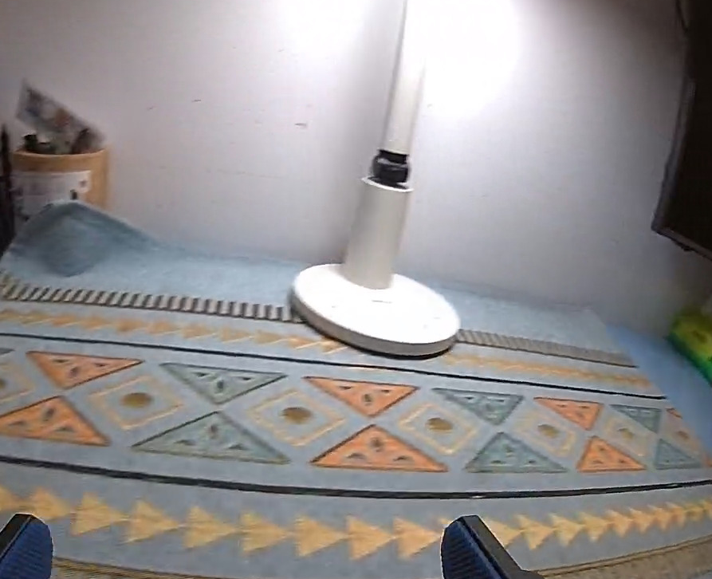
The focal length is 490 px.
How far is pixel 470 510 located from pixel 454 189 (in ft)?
1.186

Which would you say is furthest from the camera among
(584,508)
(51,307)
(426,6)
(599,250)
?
(599,250)

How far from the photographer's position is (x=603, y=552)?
0.242 meters

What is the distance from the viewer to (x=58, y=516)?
176 mm

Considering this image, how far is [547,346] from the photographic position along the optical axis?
1.626 feet

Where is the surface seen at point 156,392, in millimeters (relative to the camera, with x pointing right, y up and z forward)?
(-122, -62, 280)

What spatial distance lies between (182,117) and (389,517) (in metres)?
0.402

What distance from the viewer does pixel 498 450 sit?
311 mm

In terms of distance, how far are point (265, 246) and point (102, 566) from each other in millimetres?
385

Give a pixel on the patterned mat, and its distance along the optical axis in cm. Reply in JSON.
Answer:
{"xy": [249, 423], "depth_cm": 27.7}

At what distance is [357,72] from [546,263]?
1.030 feet

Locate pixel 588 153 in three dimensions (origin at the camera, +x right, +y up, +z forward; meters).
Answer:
(0.289, 0.173, 0.539)

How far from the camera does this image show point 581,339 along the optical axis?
0.544 meters

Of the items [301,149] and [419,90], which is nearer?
[419,90]

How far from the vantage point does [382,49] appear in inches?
18.04

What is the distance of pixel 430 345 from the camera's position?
399mm

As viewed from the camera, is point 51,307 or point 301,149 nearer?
point 51,307

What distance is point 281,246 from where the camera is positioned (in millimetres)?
514
